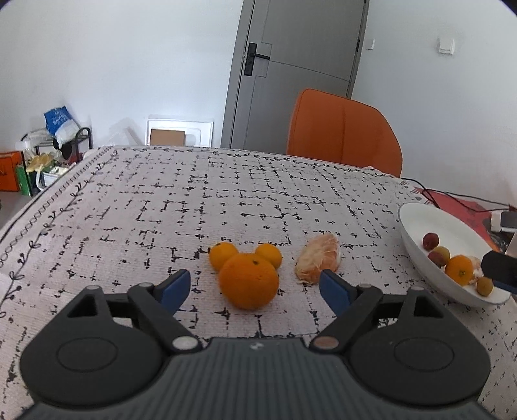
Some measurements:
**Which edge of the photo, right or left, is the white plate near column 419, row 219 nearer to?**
right

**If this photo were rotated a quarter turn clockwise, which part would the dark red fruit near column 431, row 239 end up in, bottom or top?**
bottom

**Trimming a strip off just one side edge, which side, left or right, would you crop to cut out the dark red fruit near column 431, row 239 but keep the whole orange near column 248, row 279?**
right

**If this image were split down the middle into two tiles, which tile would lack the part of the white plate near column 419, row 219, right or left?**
left

